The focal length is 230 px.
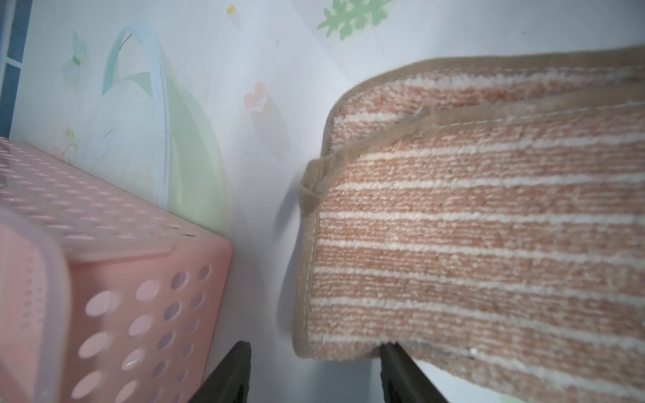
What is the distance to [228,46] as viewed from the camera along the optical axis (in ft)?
0.47

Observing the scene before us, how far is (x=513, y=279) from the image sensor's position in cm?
8.1

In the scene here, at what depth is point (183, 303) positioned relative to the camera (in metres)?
0.11

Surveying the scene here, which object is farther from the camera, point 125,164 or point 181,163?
point 125,164

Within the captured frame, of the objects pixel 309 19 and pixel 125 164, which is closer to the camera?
pixel 309 19

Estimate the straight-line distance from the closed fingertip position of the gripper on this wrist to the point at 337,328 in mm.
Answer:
12

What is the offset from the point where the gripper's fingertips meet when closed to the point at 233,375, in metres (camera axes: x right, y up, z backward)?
(-0.027, 0.000, 0.022)

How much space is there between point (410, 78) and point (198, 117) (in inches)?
5.14

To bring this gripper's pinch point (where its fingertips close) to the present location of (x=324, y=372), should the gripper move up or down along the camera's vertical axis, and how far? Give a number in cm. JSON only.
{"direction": "down", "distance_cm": 2.8}

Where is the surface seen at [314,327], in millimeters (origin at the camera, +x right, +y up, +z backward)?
(-1, -52, -108)

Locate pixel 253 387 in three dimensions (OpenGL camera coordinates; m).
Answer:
(-0.037, -0.097, -0.131)

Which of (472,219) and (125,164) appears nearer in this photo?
(472,219)

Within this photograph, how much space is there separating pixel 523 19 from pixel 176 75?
19.4 centimetres

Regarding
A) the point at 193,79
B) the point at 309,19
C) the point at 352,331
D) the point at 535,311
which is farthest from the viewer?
the point at 193,79

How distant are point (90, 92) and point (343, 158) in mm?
236

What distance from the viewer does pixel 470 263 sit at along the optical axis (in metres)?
0.09

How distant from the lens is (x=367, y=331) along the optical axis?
0.10 m

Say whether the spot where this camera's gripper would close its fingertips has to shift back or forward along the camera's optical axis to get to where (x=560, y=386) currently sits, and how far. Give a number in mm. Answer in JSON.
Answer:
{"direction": "back", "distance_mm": 20}

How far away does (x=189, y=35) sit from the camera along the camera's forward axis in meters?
0.15

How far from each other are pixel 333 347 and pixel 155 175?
6.39 inches

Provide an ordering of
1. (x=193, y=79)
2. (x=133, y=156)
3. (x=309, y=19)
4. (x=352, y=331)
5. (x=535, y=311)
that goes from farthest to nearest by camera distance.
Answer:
(x=133, y=156) → (x=193, y=79) → (x=309, y=19) → (x=352, y=331) → (x=535, y=311)

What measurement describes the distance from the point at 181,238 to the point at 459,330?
0.13m

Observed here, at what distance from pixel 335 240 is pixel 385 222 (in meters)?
0.02

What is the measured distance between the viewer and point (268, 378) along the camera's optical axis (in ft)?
0.42

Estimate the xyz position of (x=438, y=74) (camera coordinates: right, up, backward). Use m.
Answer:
(0.051, 0.053, -0.095)

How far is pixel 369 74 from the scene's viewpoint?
4.31 inches

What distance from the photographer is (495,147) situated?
0.279 feet
